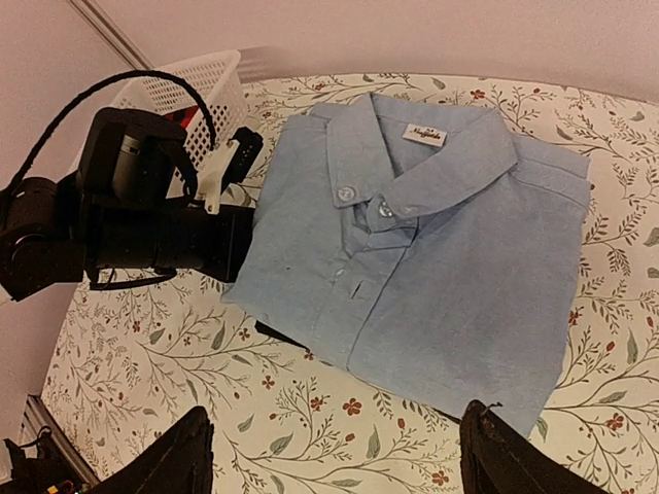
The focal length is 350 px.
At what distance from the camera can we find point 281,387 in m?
0.332

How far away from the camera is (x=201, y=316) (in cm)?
40.5

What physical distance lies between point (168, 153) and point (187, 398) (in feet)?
0.956

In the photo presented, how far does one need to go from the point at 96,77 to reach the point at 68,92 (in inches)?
2.72

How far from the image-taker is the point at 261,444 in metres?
0.313

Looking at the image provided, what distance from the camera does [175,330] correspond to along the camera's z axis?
0.410m

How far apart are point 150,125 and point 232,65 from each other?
0.917 feet

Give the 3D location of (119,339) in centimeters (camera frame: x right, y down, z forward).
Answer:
(-31.3, 13.9, 44.4)

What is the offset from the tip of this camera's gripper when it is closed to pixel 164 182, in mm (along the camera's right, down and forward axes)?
(-120, -97, 136)

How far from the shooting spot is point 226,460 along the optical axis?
316 millimetres

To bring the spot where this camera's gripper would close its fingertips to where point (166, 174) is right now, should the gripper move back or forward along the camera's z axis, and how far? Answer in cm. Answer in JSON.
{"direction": "forward", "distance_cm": 13.3}

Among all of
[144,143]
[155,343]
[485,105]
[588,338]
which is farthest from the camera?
[155,343]

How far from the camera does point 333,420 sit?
0.987 ft

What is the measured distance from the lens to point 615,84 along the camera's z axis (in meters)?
0.321

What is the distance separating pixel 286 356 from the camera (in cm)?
34.4

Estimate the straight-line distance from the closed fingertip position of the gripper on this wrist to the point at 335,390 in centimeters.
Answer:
23.5

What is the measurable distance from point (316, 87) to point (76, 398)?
0.637 meters

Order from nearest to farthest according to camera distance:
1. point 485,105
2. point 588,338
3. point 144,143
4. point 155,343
1. point 144,143
2. point 588,338
3. point 485,105
4. point 155,343

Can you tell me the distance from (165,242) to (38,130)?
49.7 centimetres

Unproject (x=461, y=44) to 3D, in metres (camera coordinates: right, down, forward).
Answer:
(0.171, -0.263, 0.387)

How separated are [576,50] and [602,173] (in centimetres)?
16.4

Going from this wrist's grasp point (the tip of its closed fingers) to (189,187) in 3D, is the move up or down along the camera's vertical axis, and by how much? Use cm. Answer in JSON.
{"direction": "up", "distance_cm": 9.9}

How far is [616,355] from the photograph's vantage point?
22.8 centimetres

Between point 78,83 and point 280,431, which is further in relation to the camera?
point 78,83

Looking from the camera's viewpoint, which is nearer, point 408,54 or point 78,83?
point 408,54

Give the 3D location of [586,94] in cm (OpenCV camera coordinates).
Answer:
(32.4, -19.2, 33.6)

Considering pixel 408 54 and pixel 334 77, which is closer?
pixel 408 54
